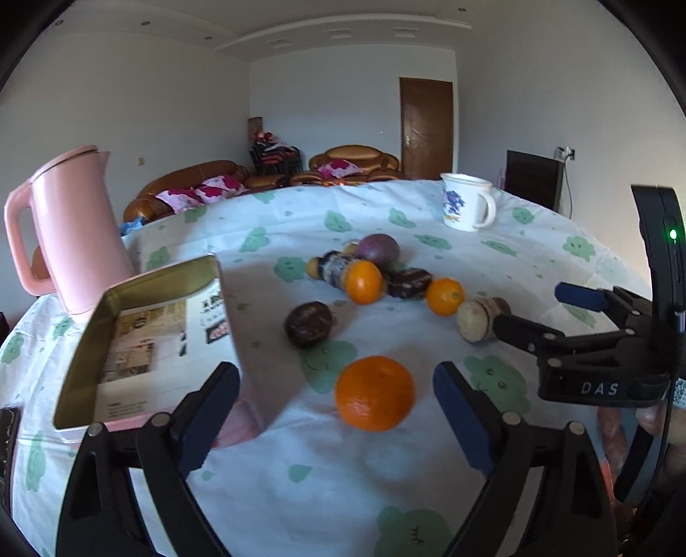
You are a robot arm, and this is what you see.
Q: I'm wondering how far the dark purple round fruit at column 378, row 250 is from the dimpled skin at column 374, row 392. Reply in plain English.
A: Straight-line distance, the dimpled skin at column 374, row 392 to the dark purple round fruit at column 378, row 250: 0.174 meters.
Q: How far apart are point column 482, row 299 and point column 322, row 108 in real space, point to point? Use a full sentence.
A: The actual distance between point column 482, row 299 and point column 322, row 108 is close to 4.518 meters.
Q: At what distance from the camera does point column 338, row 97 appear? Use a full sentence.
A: The camera's distance to point column 338, row 97 comes out to 3.383 meters.
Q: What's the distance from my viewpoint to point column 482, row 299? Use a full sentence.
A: The distance from the camera to point column 482, row 299 is 0.190 meters.
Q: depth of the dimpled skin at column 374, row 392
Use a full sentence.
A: The range from the camera to the dimpled skin at column 374, row 392 is 0.128 meters.
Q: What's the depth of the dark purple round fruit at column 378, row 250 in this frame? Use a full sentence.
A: Looking through the camera, the dark purple round fruit at column 378, row 250 is about 0.271 meters away.
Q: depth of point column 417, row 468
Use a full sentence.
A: From where the picture was taken, point column 417, row 468 is about 0.116 meters away.
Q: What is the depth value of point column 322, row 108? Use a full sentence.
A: The depth of point column 322, row 108 is 3.522 meters.
